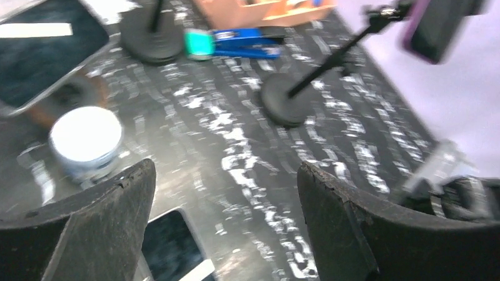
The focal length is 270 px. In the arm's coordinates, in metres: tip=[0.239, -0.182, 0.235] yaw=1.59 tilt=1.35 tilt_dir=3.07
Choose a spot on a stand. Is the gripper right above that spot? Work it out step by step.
Stand: at (151, 33)
Spot straight below the gripper: (157, 220)
Offset right in the image: about -0.048 m
Offset up in the image: about 0.286 m
Image right, in the arm's axes = (cos(yaw), sin(yaw)) = (cos(1.59), sin(1.59)) = (-0.019, 1.000)
Image up, in the arm's axes = (-sin(yaw), cos(yaw)) = (-1.000, -0.019)
Move = offset right * image right + offset up * image up = -0.048 * (-0.019, 1.000) + 0.286 * (-1.000, -0.019) = (-0.285, -0.053) m
Target = tip + move = (0.239, -0.182) + (-0.285, -0.053) = (-0.046, -0.235) m
Distance to move = sqrt((-0.285)^2 + (-0.053)^2) = 0.290 m
Lined up (within 0.02 m)? 0.290 >= 0.02, so no
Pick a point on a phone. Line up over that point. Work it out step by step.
Phone: at (29, 51)
Spot straight below the gripper: (157, 220)
Offset right in the image: about -0.158 m
Offset up in the image: about 0.139 m
Image right, in the arm's axes = (cos(yaw), sin(yaw)) = (cos(1.59), sin(1.59)) = (-0.019, 1.000)
Image up, in the arm's axes = (-sin(yaw), cos(yaw)) = (-1.000, -0.019)
Move = offset right * image right + offset up * image up = -0.158 * (-0.019, 1.000) + 0.139 * (-1.000, -0.019) = (-0.136, -0.161) m
Target = tip + move = (0.239, -0.182) + (-0.136, -0.161) = (0.103, -0.343) m
Distance to move = sqrt((-0.136)^2 + (-0.161)^2) = 0.211 m
Lined up before the move (within 0.02 m)? 0.211 >= 0.02, so no
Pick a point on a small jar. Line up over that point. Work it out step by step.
Small jar: at (86, 135)
Spot straight below the gripper: (157, 220)
Offset right in the image: about -0.093 m
Offset up in the image: about 0.071 m
Image right, in the arm's axes = (cos(yaw), sin(yaw)) = (cos(1.59), sin(1.59)) = (-0.019, 1.000)
Image up, in the arm's axes = (-sin(yaw), cos(yaw)) = (-1.000, -0.019)
Move = offset right * image right + offset up * image up = -0.093 * (-0.019, 1.000) + 0.071 * (-1.000, -0.019) = (-0.069, -0.094) m
Target = tip + move = (0.239, -0.182) + (-0.069, -0.094) = (0.170, -0.276) m
Distance to move = sqrt((-0.069)^2 + (-0.094)^2) = 0.117 m
Lined up before the move (within 0.02 m)? 0.117 >= 0.02, so no
